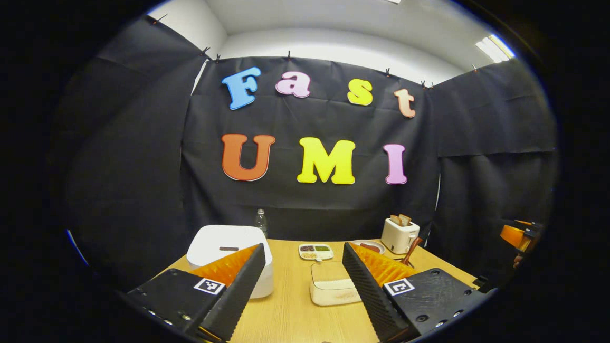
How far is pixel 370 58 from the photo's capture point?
3.206 ft

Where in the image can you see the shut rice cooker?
[226, 250]

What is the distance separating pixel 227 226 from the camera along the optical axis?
544 millimetres

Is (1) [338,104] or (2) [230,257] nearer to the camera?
(2) [230,257]

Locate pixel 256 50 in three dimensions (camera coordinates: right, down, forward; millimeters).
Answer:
(-369, -1014, 896)

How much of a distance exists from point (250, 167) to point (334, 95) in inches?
27.64

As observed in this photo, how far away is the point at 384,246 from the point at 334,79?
1164 millimetres

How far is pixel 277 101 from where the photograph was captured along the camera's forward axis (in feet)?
2.986

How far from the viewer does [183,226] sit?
0.756m

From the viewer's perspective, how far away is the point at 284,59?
2.975 feet

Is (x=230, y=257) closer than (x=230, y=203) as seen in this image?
Yes

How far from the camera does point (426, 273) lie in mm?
59

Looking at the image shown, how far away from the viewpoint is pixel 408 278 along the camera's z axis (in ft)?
0.196

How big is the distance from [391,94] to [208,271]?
1.271 meters

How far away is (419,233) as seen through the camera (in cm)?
86.4

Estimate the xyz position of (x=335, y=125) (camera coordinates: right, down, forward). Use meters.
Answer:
(0.177, -0.310, 0.950)

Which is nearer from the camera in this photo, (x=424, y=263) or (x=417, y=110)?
(x=424, y=263)

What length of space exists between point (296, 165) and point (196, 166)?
1.948 feet
